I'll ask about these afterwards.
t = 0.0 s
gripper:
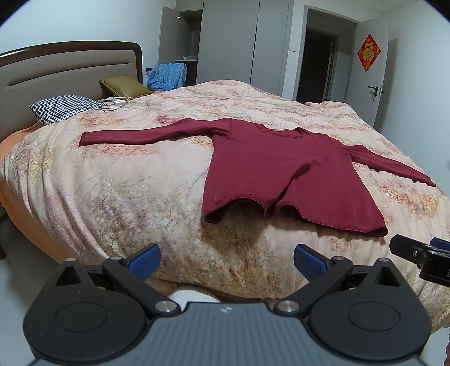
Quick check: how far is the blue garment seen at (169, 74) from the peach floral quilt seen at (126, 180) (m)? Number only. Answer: 2.66
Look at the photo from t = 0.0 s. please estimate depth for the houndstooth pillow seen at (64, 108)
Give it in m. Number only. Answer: 0.82
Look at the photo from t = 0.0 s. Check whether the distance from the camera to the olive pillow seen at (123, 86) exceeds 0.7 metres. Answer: yes
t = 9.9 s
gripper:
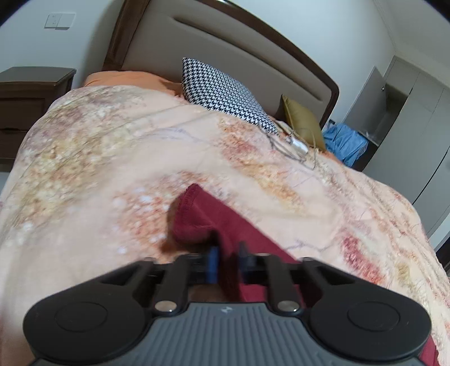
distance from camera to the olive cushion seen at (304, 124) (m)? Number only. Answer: 1.31
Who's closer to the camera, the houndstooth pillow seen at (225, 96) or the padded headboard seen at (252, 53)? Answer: houndstooth pillow
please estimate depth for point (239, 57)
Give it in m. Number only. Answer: 1.00
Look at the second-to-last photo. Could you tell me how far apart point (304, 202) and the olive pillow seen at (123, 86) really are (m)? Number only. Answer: 1.81
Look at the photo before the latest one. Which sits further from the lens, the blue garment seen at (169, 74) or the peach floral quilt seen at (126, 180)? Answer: blue garment
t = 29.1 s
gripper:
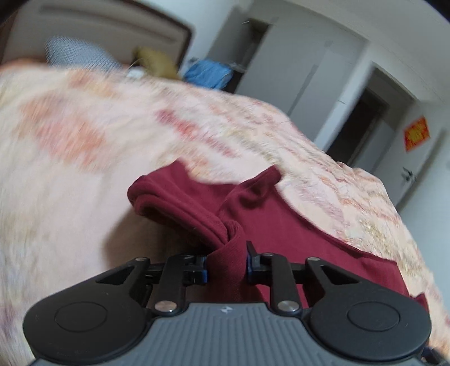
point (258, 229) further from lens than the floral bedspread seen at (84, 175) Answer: yes
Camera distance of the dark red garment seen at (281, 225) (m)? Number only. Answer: 0.28
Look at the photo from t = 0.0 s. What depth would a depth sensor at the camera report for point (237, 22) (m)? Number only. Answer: 2.26
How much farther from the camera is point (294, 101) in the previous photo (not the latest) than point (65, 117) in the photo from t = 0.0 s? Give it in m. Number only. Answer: 0.55
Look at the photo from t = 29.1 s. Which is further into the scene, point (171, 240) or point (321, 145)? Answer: point (321, 145)
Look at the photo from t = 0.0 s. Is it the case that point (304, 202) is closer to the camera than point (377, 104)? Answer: yes
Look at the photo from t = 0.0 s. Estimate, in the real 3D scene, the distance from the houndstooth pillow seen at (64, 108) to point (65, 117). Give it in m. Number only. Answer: 0.10
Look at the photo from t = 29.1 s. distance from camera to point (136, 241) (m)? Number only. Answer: 0.17
